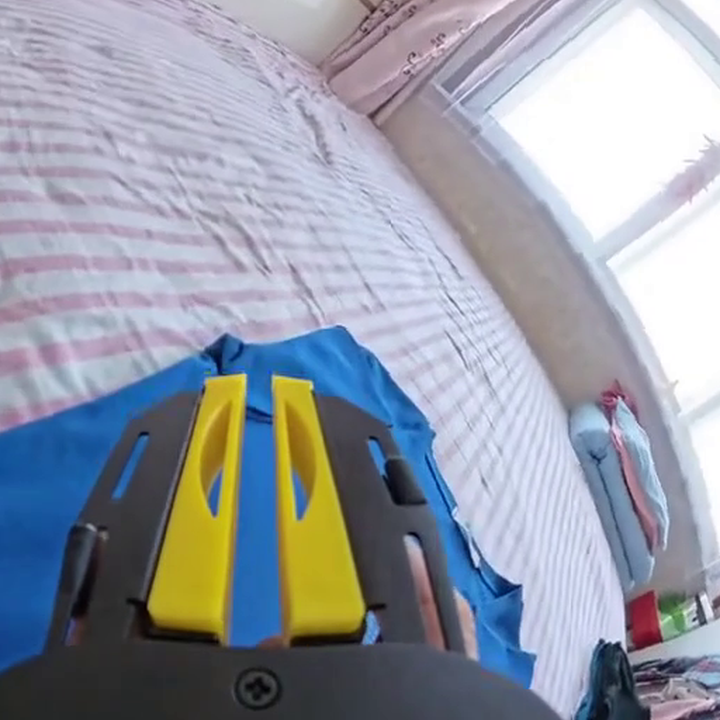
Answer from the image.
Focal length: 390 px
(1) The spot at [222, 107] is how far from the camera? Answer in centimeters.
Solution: 69.1 cm
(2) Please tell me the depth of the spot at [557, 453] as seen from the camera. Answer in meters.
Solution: 1.220 m
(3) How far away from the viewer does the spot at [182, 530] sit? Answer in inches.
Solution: 2.6 in
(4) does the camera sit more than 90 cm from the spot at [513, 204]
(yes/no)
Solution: yes
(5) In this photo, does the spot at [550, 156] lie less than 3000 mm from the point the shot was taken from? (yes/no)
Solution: yes
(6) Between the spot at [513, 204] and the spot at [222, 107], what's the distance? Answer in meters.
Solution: 1.715 m
